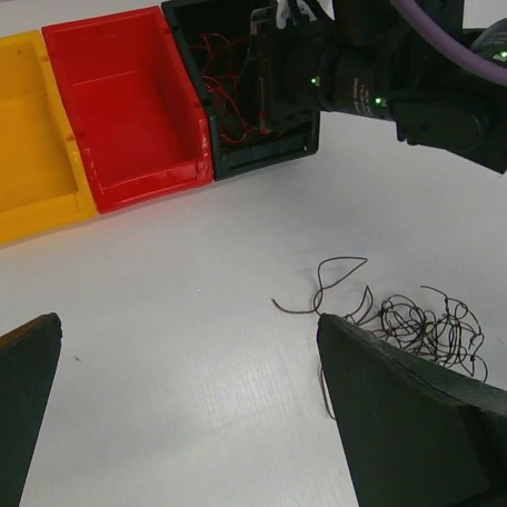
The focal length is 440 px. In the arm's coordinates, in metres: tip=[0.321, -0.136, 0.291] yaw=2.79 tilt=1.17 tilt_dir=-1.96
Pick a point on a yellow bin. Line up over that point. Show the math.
Yellow bin: pixel (1, 145)
Where the gripper would land: (164, 374)
Gap right in the image ~ -0.177 m
Gap up in the image ~ 0.233 m
Image right, in the arm's axes = (cos(yaw), sin(yaw)) = (cos(2.79), sin(2.79)) = (-0.939, 0.344)
Image up, in the arm's axes = (-sin(yaw), cos(yaw)) = (-0.344, -0.939)
Move = gap right * image right + gap up * image up = -0.177 * (-0.939, 0.344) + 0.233 * (-0.344, -0.939) = (0.086, -0.280) m
Target = tip + move = (0.321, -0.136) + (0.086, -0.280) = (0.407, -0.416) m
Distance to move = sqrt(0.086**2 + (-0.280)**2) = 0.293 m
Already lined up (within 0.02 m)? 0.293 >= 0.02, so no
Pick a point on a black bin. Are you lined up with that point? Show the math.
Black bin: pixel (268, 150)
Where the gripper would land: (164, 374)
Gap right in the image ~ 0.099 m
Gap up in the image ~ 0.220 m
Image right, in the arm's axes = (cos(yaw), sin(yaw)) = (cos(2.79), sin(2.79)) = (-0.939, 0.344)
Image up, in the arm's axes = (-sin(yaw), cos(yaw)) = (-0.344, -0.939)
Move = gap right * image right + gap up * image up = 0.099 * (-0.939, 0.344) + 0.220 * (-0.344, -0.939) = (-0.169, -0.173) m
Target = tip + move = (0.321, -0.136) + (-0.169, -0.173) = (0.152, -0.309) m
Distance to move = sqrt((-0.169)**2 + (-0.173)**2) = 0.242 m
Lined up (within 0.02 m)? 0.242 >= 0.02, so no
